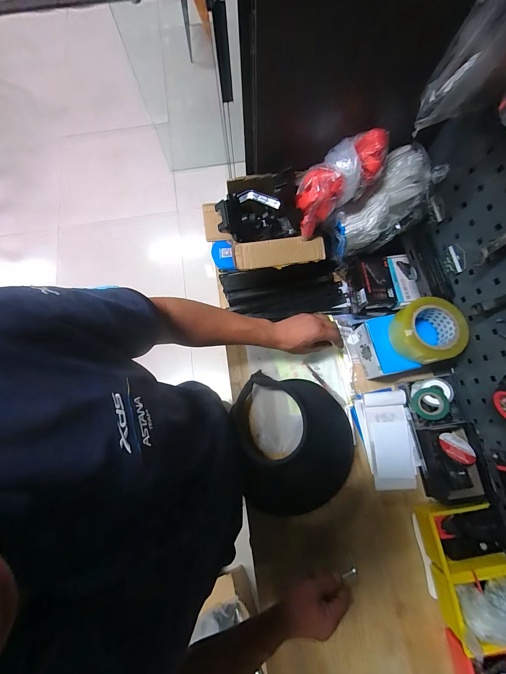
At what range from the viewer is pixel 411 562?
1.752 ft

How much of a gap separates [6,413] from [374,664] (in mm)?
725

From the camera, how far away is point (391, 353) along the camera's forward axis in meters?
0.551

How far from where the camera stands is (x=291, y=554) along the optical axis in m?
0.522

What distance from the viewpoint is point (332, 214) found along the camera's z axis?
546 millimetres

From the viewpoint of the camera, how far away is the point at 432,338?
0.551 metres

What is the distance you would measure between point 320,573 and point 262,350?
17.28 inches

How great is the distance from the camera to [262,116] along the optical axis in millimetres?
518

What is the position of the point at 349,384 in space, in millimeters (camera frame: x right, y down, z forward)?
(219, 107, 615)

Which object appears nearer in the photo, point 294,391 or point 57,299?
point 57,299

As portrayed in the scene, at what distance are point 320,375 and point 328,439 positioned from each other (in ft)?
0.455

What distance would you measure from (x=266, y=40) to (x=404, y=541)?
0.897 meters

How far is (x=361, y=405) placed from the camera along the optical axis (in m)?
0.587

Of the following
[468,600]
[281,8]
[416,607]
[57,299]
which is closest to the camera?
[57,299]

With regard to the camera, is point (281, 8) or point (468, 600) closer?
point (281, 8)

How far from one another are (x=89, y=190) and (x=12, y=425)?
2.129 metres

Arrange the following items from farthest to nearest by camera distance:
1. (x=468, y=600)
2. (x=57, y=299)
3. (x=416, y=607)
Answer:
(x=416, y=607), (x=468, y=600), (x=57, y=299)

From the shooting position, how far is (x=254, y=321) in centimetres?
52.8

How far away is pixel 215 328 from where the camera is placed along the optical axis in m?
0.491

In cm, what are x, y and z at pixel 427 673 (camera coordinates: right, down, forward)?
(31.0, 59.7, 48.3)

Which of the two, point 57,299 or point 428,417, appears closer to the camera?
point 57,299

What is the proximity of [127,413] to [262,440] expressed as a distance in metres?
0.402

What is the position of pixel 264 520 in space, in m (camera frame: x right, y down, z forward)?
(0.024, 0.366, 0.541)
